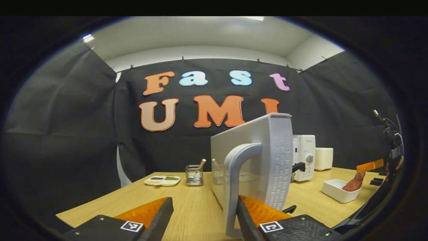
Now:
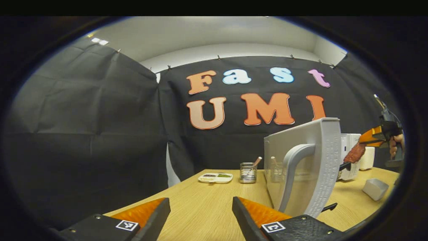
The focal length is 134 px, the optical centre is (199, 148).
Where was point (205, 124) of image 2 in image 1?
[155, 126]
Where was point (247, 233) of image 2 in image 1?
on the gripper
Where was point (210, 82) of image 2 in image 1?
[166, 83]
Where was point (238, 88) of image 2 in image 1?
[193, 90]
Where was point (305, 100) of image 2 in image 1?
[259, 103]
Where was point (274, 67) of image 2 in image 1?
[234, 69]
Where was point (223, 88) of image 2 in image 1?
[178, 90]
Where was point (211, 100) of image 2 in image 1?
[163, 101]
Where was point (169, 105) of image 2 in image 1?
[122, 106]
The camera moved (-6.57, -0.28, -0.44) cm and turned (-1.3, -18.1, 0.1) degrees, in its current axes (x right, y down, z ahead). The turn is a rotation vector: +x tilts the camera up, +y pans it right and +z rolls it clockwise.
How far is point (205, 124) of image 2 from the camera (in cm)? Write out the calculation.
In image 1: (155, 126)
Lens distortion: too large to triangulate
Estimated depth ~ 109.0 cm
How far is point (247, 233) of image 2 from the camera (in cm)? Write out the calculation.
In image 1: it moves with the camera, so can't triangulate
Estimated depth ~ 8.7 cm
